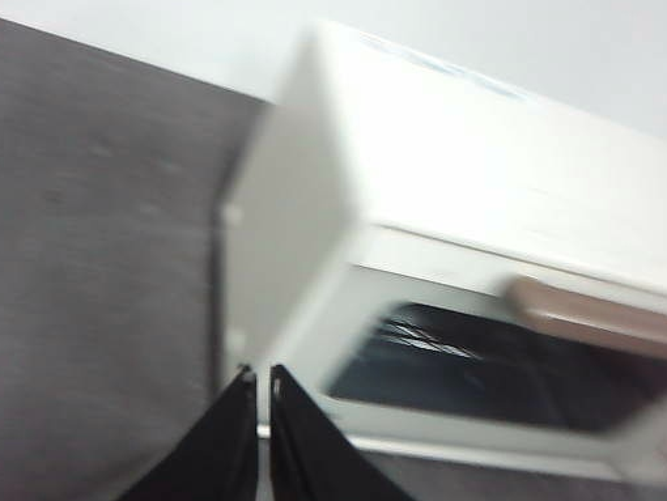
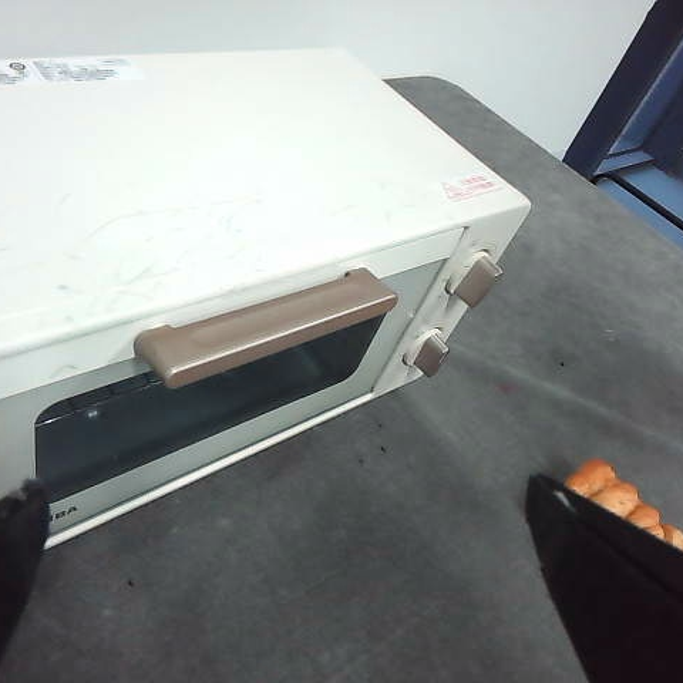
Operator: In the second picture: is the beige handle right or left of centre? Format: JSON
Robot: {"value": "left"}
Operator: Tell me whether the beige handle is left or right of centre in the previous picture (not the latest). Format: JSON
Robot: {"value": "right"}
